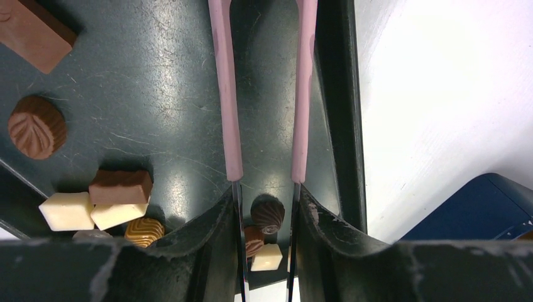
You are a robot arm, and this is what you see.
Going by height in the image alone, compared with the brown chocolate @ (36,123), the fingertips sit lower.
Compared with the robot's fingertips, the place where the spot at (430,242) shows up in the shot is lower.
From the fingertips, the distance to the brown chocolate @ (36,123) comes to 130 mm.
